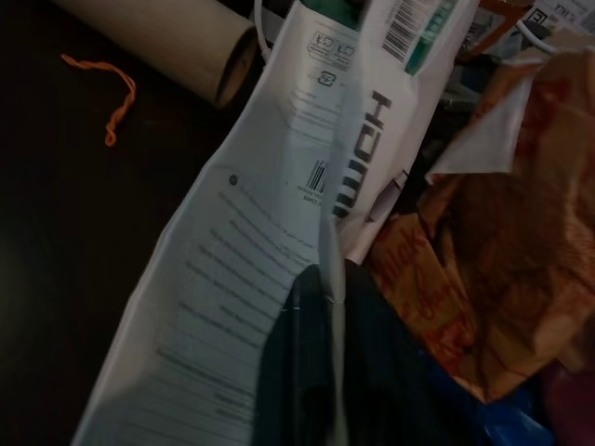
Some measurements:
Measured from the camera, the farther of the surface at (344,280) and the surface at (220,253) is the surface at (220,253).
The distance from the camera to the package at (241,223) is 4.7 inches.
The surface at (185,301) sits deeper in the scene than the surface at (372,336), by 1.4 inches.
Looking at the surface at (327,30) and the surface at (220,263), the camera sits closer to the surface at (220,263).
